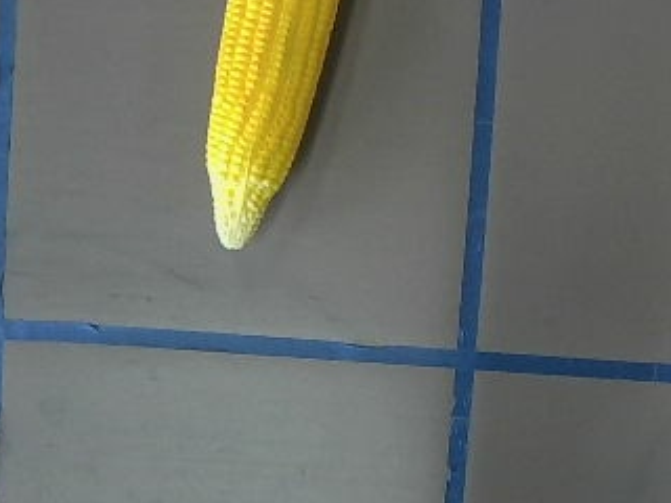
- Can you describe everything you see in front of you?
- I see an ear of corn lying on a plain grey-brown surface, with its top end cut off by the edge of my view. Strips of blue tape cross the surface and divide it into sections. The rest of the surface is empty.
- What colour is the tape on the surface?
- The tape is blue.
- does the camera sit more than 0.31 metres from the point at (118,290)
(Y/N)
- Y.
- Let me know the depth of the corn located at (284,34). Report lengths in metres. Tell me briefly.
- Its depth is about 0.455 metres.
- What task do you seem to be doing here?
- Possibly picking up or placing corn.
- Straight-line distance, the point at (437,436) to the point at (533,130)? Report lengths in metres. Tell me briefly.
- I get 0.164 metres.
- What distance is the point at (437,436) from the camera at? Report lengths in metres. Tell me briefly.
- The depth is 0.493 metres.
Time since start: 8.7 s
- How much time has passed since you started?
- 8.7 seconds have passed since I started.
